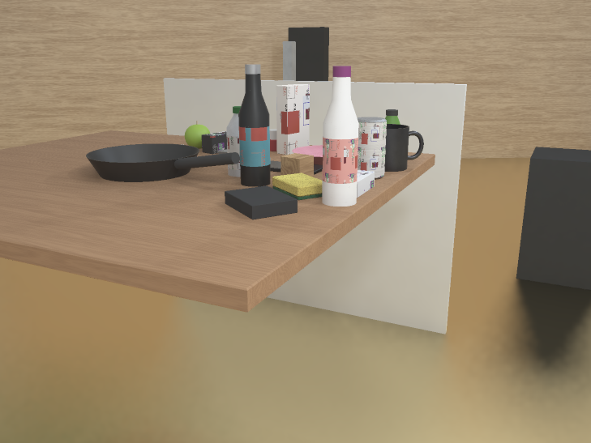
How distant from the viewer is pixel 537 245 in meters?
2.278

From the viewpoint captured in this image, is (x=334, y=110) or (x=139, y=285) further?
(x=334, y=110)

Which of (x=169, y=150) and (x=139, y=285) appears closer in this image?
(x=139, y=285)

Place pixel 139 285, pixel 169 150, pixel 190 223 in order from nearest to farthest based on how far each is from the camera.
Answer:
1. pixel 139 285
2. pixel 190 223
3. pixel 169 150

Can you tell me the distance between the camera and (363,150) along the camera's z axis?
1.139 m

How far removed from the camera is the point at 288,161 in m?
1.140

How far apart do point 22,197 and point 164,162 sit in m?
0.270

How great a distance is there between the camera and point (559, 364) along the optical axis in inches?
67.34

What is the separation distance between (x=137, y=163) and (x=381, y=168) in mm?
492

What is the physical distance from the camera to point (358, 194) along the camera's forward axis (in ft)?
3.346

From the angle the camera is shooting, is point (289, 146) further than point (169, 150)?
Yes

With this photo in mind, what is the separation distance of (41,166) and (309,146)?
2.094ft

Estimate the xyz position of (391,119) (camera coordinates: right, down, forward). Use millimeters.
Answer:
(236, -252, 1386)

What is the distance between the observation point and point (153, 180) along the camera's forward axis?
115.1 centimetres

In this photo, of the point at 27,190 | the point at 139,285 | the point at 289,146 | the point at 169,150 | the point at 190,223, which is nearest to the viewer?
the point at 139,285

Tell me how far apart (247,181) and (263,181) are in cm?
3.2

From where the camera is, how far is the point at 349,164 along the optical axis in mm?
942

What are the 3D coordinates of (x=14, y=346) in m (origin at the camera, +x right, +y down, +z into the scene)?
(-0.916, 0.407, 1.828)

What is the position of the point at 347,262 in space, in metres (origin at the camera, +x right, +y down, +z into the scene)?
(0.184, 0.146, 1.988)

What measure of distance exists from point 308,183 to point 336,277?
104.8 centimetres

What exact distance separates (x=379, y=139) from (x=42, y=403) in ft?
3.786

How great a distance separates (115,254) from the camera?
737mm

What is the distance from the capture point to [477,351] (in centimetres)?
178.5
